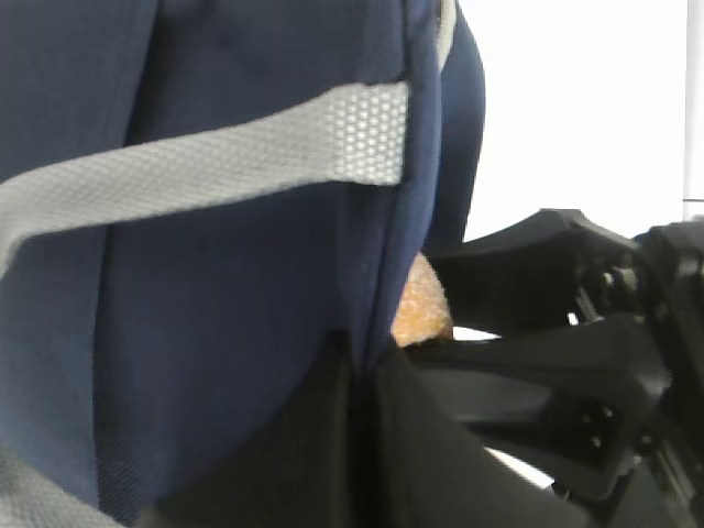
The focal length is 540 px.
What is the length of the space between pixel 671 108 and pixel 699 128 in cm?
6.4

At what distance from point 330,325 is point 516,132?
0.40 metres

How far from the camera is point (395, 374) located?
0.317ft

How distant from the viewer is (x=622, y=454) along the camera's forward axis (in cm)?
14.2

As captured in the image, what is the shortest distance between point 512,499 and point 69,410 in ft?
0.35

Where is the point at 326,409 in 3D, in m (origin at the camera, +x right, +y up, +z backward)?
(-0.004, -0.025, -0.084)

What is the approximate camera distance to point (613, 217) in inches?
23.06

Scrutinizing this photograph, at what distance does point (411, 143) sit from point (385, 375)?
0.139 ft

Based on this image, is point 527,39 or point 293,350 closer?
point 293,350

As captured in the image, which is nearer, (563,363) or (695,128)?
(563,363)

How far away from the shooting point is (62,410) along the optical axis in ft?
0.41

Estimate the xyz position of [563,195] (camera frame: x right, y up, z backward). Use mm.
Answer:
(204, 49, -524)

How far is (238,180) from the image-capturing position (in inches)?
4.26

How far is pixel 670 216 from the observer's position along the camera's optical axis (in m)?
0.67

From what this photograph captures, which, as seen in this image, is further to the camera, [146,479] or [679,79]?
[679,79]

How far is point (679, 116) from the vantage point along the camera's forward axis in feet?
2.19

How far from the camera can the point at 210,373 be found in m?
0.13

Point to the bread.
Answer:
(421, 312)

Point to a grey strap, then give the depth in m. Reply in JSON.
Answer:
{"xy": [208, 165], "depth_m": 0.109}
